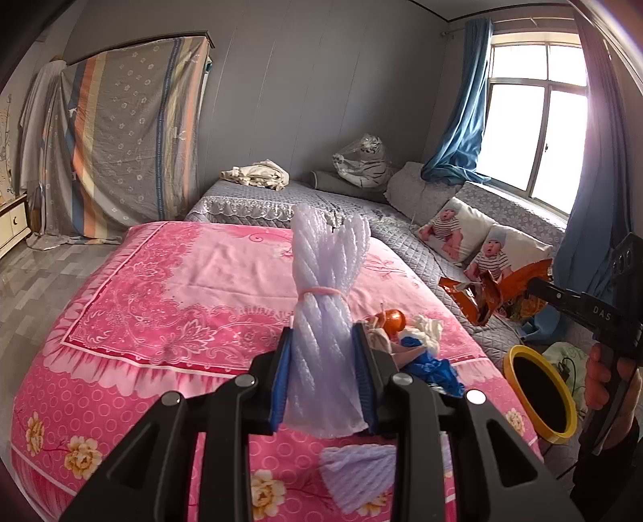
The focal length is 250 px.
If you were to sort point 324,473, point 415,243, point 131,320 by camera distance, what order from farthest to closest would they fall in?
point 415,243 → point 131,320 → point 324,473

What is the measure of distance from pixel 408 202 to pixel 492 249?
1.035 m

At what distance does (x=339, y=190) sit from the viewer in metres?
2.058

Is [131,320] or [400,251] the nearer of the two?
[131,320]

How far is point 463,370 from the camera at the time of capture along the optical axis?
0.312 meters

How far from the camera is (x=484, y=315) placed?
0.195m

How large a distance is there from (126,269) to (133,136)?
165.1 cm

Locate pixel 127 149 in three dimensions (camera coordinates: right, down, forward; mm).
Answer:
(-1438, -917, 1232)

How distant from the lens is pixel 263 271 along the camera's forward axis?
1.526ft

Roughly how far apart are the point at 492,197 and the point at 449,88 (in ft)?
5.169

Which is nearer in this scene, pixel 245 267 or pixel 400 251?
pixel 245 267

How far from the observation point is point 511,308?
0.210 m

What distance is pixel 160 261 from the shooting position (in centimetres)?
41.2

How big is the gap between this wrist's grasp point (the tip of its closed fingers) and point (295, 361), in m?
0.031

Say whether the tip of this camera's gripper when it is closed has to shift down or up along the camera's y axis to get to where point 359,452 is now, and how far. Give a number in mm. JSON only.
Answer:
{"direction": "down", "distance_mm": 112}

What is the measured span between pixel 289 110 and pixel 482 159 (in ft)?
5.935

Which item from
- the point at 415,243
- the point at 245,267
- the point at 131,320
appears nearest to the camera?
the point at 131,320

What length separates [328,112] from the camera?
1.956m

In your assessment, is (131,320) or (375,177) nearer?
(131,320)

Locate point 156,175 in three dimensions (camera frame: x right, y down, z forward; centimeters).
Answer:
(-121.4, -71.6, 141.3)

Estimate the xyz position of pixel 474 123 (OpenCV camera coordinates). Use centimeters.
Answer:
(132.1, -129.1, 154.1)

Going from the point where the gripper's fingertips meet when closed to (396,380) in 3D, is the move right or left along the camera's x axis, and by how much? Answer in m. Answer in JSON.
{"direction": "right", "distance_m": 0.026}

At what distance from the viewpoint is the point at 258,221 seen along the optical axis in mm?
1360

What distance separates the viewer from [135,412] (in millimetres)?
163

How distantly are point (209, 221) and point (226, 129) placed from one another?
115.1 cm

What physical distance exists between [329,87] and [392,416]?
98.27 inches

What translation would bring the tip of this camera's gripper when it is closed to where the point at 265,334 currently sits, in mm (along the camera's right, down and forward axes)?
(-78, 49, 197)
